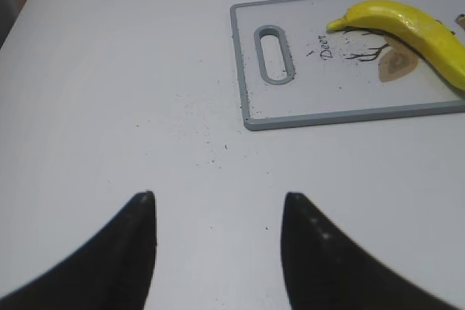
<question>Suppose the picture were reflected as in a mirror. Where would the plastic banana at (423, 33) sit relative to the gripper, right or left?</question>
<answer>Left.</answer>
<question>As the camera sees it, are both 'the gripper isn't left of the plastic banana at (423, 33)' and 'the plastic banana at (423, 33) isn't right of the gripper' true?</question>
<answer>No.</answer>
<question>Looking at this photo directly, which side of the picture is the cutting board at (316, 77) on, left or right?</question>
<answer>Right.</answer>
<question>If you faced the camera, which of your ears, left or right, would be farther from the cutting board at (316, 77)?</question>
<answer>Right.</answer>
